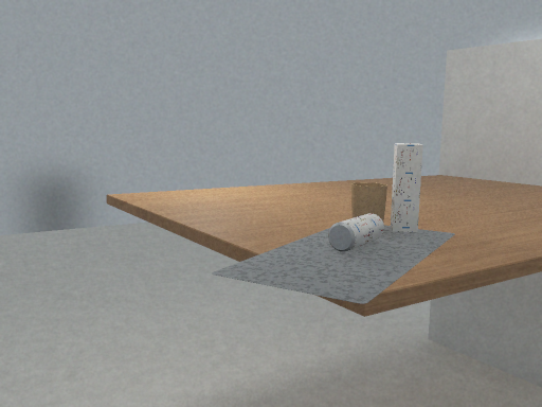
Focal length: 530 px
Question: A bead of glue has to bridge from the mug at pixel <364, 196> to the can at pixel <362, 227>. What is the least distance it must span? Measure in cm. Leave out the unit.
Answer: 5.9

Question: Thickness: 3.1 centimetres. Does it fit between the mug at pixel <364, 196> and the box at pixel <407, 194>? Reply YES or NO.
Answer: NO

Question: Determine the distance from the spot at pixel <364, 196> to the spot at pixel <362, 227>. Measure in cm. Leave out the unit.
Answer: 16.3

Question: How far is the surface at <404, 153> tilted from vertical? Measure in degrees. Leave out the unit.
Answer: 0

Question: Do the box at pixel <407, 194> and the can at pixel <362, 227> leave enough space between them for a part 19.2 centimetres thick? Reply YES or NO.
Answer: NO

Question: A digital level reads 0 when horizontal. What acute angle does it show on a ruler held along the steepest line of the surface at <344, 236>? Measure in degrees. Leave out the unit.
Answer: 90

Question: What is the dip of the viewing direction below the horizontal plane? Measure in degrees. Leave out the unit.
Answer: 9

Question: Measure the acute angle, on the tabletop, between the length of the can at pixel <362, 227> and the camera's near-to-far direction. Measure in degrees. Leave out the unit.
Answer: 35

